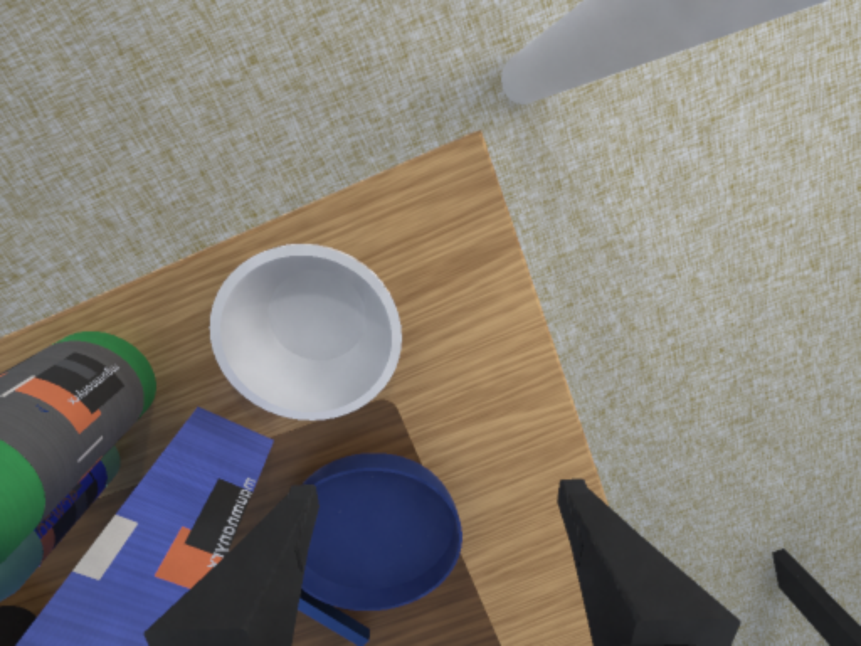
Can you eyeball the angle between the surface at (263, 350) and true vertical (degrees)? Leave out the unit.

32

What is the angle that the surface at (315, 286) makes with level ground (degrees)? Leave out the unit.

0

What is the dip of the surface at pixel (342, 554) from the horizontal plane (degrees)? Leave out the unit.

0

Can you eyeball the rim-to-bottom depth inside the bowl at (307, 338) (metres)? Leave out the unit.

0.03

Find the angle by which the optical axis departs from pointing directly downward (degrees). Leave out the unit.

20

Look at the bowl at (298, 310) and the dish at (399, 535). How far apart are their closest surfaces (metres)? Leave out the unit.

0.05

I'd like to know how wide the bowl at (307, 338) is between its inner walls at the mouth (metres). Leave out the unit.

0.09

